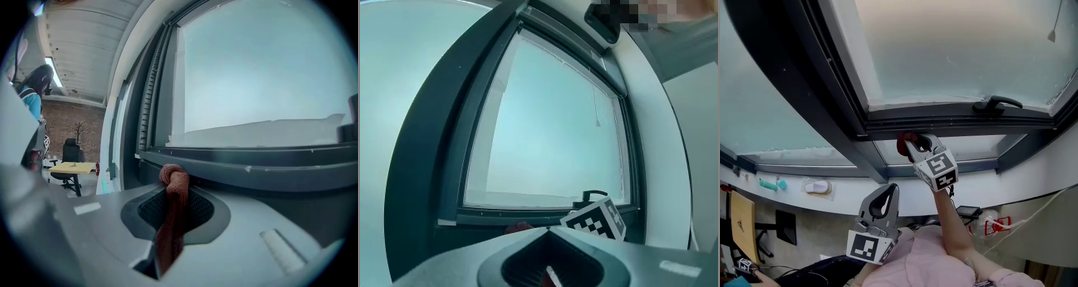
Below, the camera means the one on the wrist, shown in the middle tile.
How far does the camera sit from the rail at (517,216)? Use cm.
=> 24.2 cm
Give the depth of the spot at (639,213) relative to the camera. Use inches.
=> 20.1 in
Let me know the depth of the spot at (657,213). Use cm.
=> 46.3 cm
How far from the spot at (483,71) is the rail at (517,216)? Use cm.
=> 36.1 cm
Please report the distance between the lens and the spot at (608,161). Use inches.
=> 23.6 in
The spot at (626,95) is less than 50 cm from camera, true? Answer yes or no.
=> no
